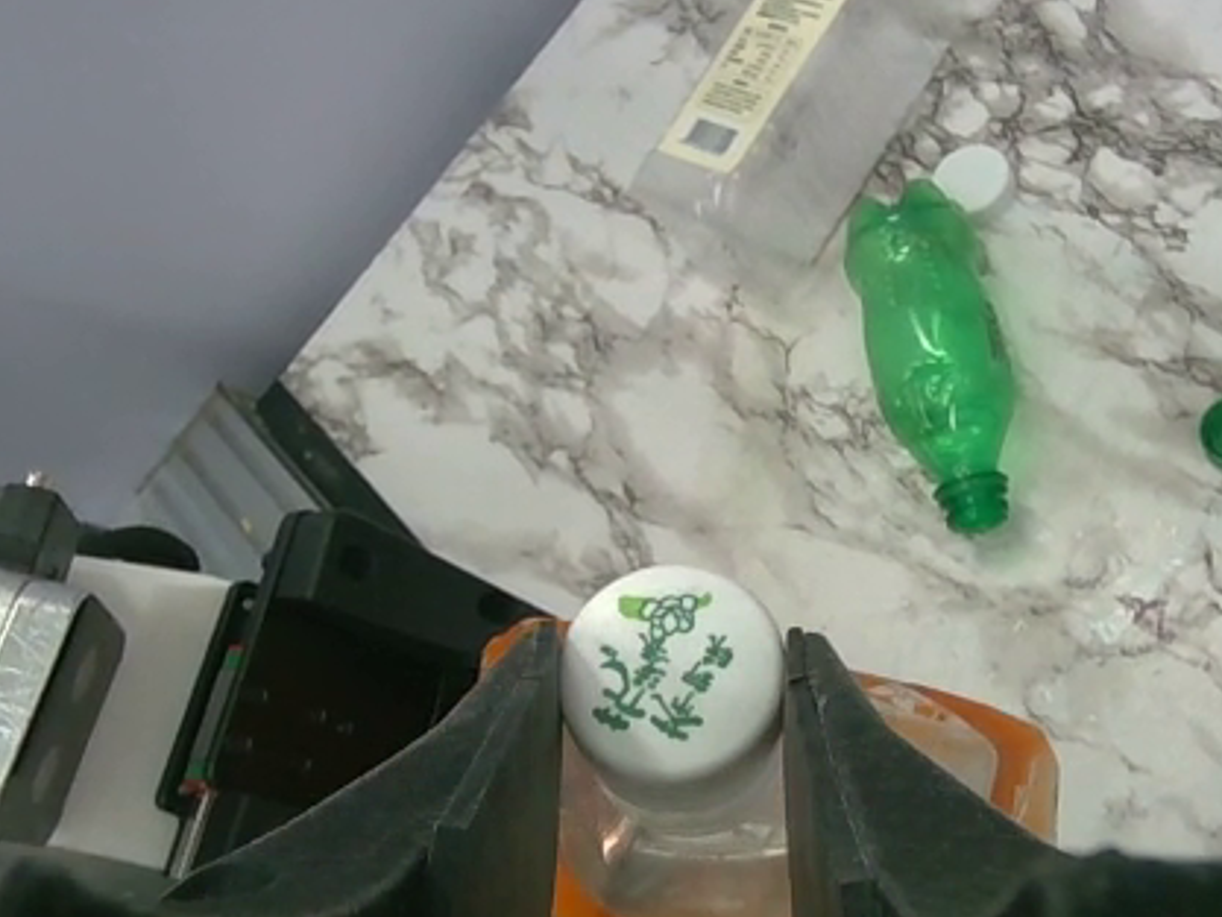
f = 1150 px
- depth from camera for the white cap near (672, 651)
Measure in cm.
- Estimated at 13.9 cm.
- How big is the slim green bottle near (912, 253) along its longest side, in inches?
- Maybe 6.1 in.
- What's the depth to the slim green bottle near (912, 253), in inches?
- Roughly 19.9 in from the viewpoint.
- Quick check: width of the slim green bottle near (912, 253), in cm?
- About 5.6 cm.
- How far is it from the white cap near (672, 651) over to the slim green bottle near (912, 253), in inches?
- They're about 15.7 in apart.
